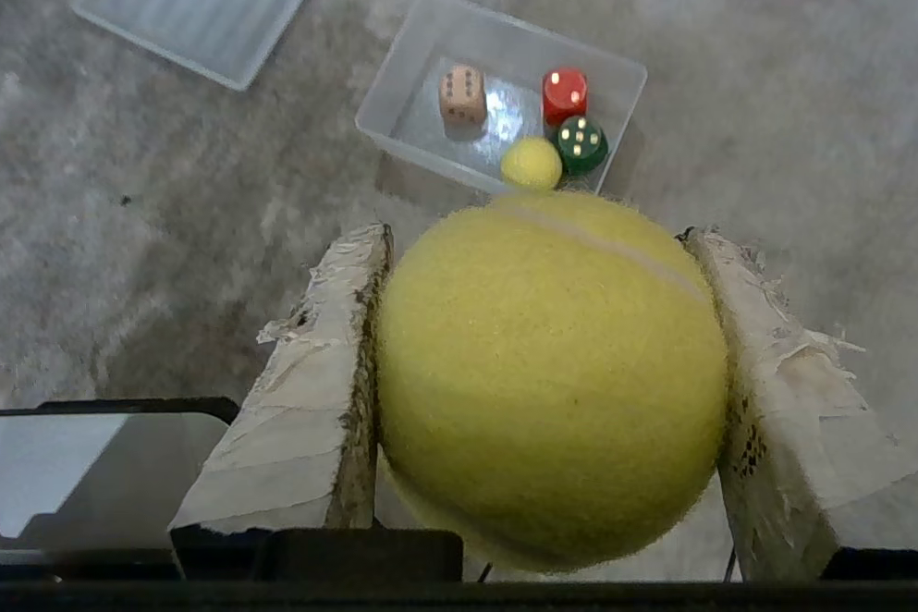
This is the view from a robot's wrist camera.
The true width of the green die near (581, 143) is 0.05m.
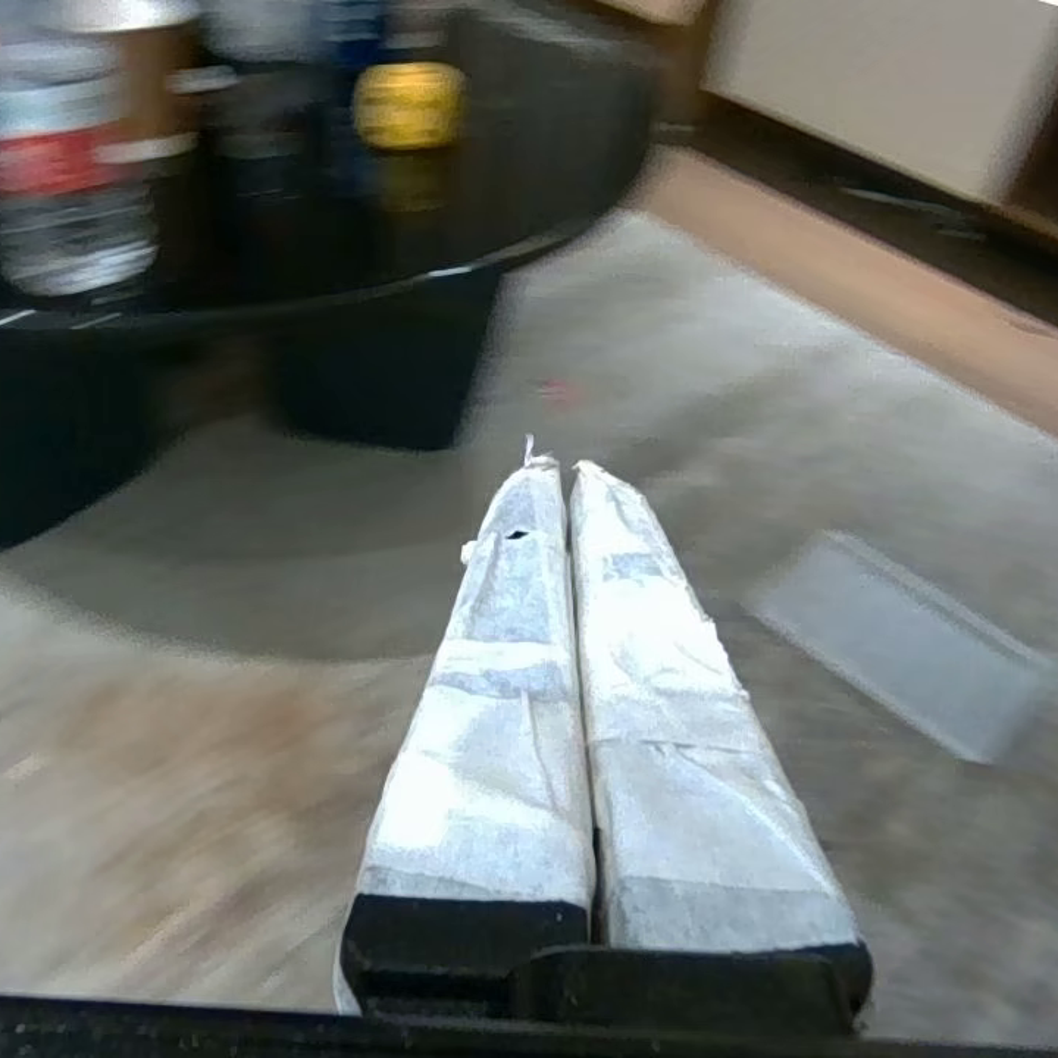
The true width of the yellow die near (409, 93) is 0.08m.
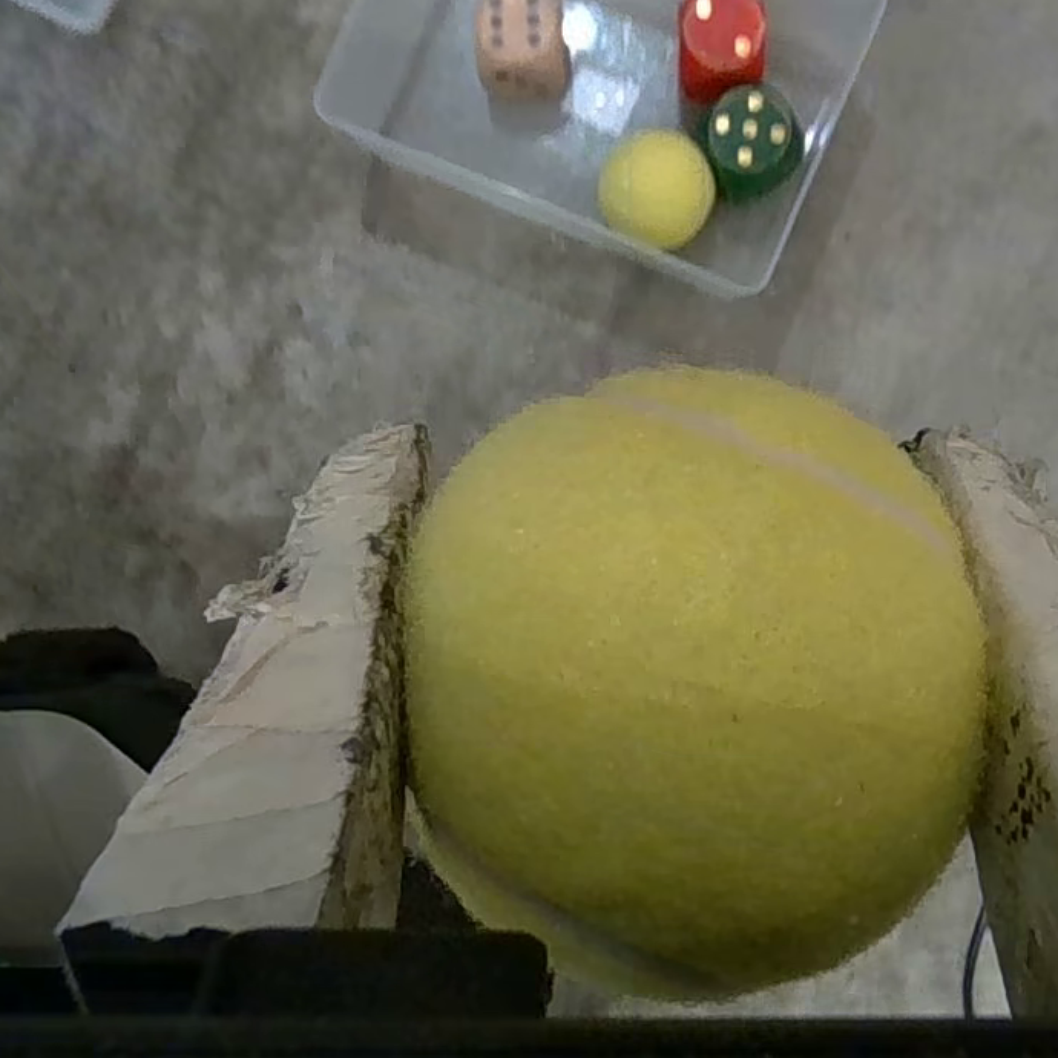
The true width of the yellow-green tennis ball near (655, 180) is 0.06m.
